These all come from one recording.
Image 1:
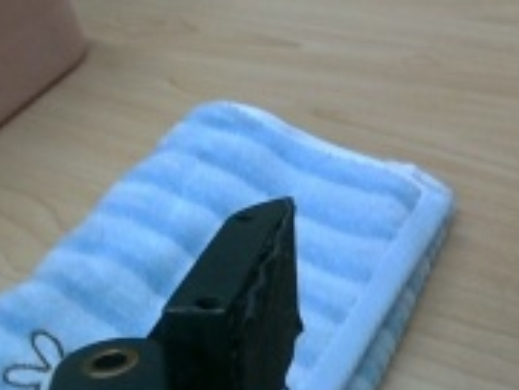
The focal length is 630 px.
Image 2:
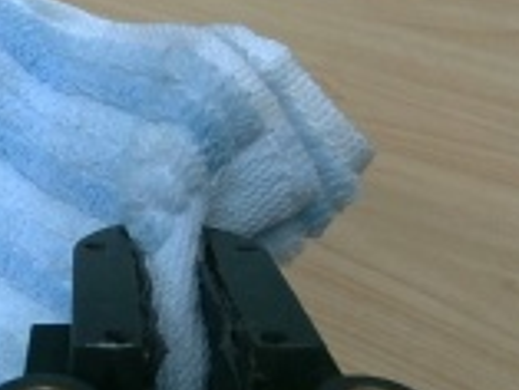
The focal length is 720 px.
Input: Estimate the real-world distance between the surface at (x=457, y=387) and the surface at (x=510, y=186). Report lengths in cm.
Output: 7.6 centimetres
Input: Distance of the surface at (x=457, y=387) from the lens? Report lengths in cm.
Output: 20.1 centimetres
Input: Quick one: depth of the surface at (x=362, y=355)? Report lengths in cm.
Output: 20.5 centimetres
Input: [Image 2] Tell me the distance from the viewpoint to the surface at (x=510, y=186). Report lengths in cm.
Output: 24.9 centimetres
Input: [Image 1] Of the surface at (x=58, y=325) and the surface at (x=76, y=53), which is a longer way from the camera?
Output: the surface at (x=76, y=53)
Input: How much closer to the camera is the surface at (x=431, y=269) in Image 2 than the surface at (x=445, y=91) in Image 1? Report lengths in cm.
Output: 8.4 centimetres
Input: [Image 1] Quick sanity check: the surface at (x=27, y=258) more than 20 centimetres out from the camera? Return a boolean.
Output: true
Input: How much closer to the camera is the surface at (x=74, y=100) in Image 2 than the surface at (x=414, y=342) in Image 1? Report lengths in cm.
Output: 9.9 centimetres
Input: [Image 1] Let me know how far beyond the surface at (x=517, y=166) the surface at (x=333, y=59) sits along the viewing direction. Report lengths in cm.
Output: 8.7 centimetres
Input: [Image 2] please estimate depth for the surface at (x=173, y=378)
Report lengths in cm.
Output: 8.8 centimetres
